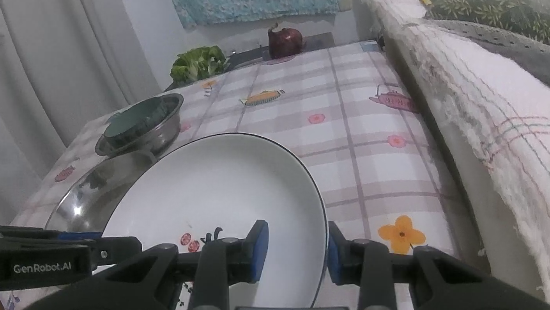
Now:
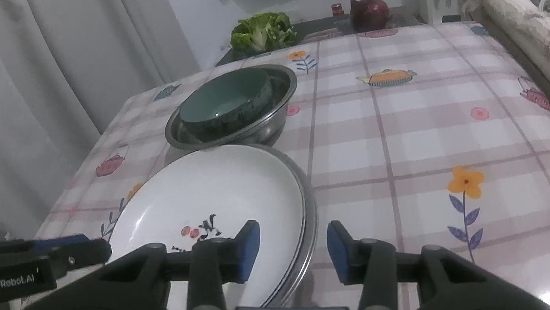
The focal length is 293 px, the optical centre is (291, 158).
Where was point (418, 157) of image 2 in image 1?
hidden
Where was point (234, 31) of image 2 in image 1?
[174, 64]
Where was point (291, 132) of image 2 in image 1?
[178, 144]
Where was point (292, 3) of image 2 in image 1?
[251, 33]
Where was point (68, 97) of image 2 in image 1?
[42, 120]
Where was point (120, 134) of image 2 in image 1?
[76, 150]
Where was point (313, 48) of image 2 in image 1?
[223, 77]
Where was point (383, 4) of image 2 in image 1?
[296, 33]
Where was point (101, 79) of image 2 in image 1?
[72, 104]
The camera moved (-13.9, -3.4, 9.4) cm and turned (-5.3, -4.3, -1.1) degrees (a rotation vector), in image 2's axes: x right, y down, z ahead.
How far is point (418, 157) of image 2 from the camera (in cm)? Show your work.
In image 1: hidden, so can't triangulate
Estimated depth ≈ 24.9 cm
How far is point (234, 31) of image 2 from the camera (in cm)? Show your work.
In image 1: (174, 64)
Lens distortion: too large to triangulate
Estimated depth ≈ 70.8 cm
